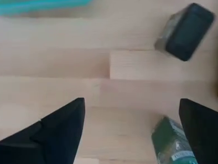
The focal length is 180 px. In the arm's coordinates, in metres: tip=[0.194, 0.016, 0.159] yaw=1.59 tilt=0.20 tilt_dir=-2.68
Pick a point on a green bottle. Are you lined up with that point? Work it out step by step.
Green bottle: at (176, 152)
Where the gripper would land: (133, 67)
Gap right in the image ≈ 0.050 m
Gap up in the image ≈ -0.084 m
Image right, in the arm's axes = (cos(yaw), sin(yaw)) = (cos(1.59), sin(1.59)) = (-0.019, 1.000)
Image up, in the arm's axes = (-sin(yaw), cos(yaw)) = (-1.000, -0.019)
Move = gap right × image right + gap up × image up = 0.050 × (-0.019, 1.000) + (-0.084) × (-1.000, -0.019) = (0.083, 0.052) m
Target = tip + move = (0.194, 0.016) + (0.083, 0.052) = (0.277, 0.068) m
Distance to move = √(0.083² + 0.052²) = 0.098 m
Lined up (within 0.02 m)? 0.098 ≥ 0.02, so no
